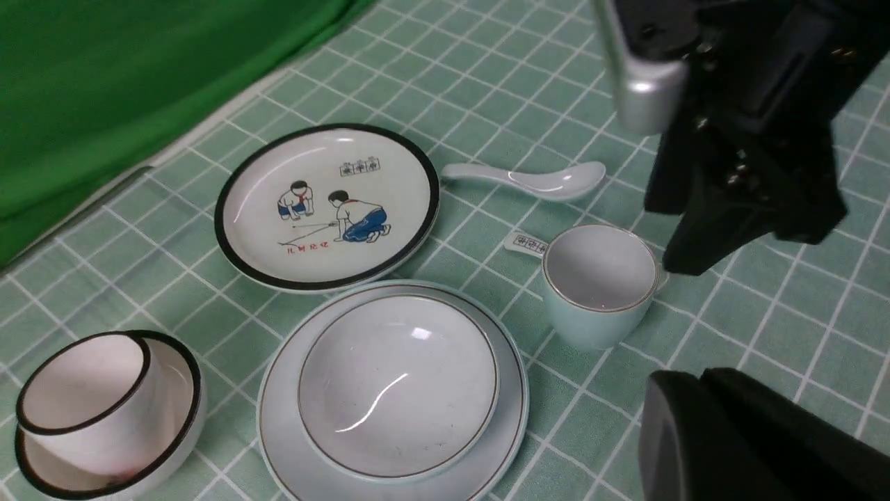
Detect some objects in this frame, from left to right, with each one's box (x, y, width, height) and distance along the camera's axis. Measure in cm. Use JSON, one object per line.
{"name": "white bowl", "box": [15, 331, 192, 170], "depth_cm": 36.7}
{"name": "black-rimmed white cup", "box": [16, 333, 159, 143], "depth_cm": 39.2}
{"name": "black-rimmed white plate", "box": [215, 124, 224, 170], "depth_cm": 54.8}
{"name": "white bowl", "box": [298, 295, 201, 187], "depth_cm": 43.3}
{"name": "white ceramic spoon", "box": [442, 161, 164, 41], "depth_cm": 53.2}
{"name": "light green cup", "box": [503, 224, 165, 127], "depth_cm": 44.4}

